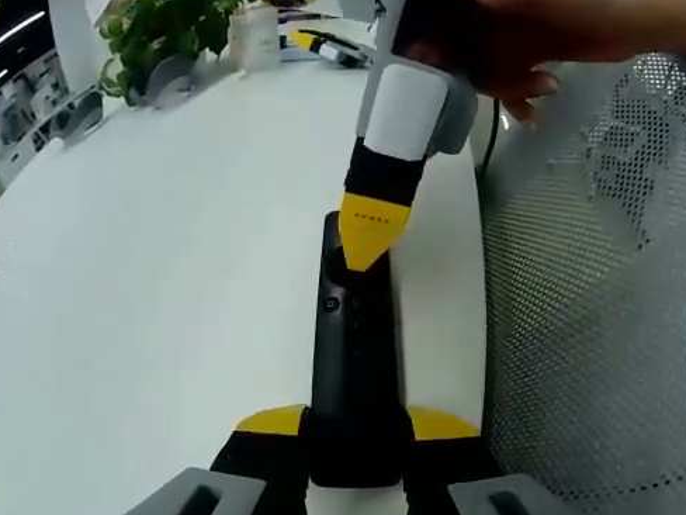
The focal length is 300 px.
Guess how far the point at (496, 235) is from the lens. The point at (496, 235) sits 18.6 centimetres from the camera.
Please tell me the depth of the point at (336, 114) as seen from the camera. The point at (336, 114) is at a depth of 30.2 centimetres.
Which of the long black plastic remote control at pixel (352, 362) or the white bench at pixel (146, 291) is the shorter distance from the camera? Looking at the long black plastic remote control at pixel (352, 362) and the white bench at pixel (146, 291), what sits nearer the lens is the long black plastic remote control.
what is distance of the point at (245, 200) to the camera The camera sees the point at (245, 200) at a depth of 21.6 centimetres.
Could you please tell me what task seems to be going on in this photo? Gripping and handling a black remote
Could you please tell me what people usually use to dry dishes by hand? A dish towel
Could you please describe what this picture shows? Yellow-tipped gripper fingers hold a long black remote over a white table, while another yellow-tipped tool held by a hand points at it, with a green plant in the background and a perforated grey surface to the right.
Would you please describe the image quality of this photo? Somewhat soft and low-resolution
